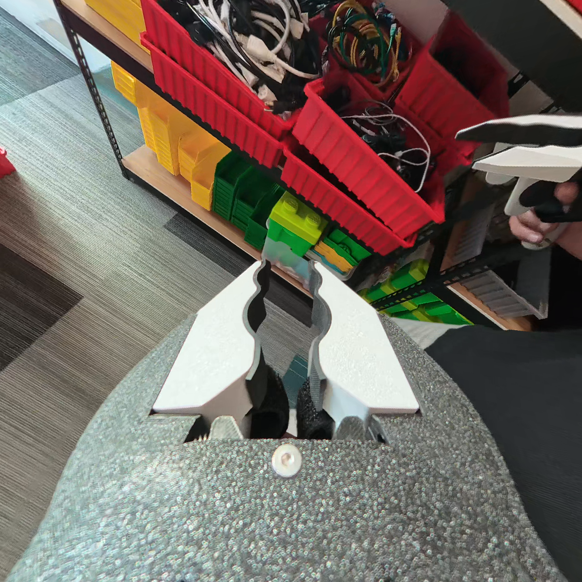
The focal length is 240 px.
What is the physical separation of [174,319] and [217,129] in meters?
0.79

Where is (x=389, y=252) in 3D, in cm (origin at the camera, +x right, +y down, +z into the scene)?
(30.7, -12.0, 76.6)

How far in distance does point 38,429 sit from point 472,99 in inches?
64.47

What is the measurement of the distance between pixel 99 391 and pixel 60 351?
0.22 meters

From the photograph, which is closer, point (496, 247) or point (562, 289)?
point (496, 247)

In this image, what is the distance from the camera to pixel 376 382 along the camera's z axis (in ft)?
0.23

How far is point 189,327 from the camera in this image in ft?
0.29

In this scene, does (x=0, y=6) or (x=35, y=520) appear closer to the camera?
(x=35, y=520)

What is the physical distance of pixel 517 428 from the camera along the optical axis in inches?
7.48

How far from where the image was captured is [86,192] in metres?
1.17

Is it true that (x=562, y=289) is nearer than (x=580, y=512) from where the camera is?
No

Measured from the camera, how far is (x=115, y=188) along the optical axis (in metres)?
1.22

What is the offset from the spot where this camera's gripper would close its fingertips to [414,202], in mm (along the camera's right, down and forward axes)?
(284, -188, 409)

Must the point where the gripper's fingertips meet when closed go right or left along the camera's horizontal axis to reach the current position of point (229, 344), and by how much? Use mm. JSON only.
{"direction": "left", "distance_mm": 21}

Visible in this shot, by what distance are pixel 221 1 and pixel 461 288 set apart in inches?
37.52

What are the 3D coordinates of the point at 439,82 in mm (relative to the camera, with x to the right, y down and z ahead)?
(352, -491, 577)

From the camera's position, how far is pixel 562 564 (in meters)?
0.13

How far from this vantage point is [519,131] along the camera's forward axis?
219 millimetres

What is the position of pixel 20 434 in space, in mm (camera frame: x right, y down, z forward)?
(-933, 495, 843)

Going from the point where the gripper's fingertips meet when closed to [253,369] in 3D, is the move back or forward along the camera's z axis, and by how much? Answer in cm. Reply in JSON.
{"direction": "back", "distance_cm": 7.9}

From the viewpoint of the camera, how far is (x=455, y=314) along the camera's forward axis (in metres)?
0.95

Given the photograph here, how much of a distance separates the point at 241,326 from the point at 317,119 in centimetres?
59.1

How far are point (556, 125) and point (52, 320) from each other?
1.43 meters

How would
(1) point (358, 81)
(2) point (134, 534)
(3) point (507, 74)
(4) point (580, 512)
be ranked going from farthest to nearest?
1. (3) point (507, 74)
2. (1) point (358, 81)
3. (4) point (580, 512)
4. (2) point (134, 534)

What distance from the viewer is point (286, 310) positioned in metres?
1.31

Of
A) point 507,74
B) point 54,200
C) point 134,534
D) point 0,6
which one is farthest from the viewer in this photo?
point 0,6

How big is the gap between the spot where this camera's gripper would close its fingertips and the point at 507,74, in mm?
1135
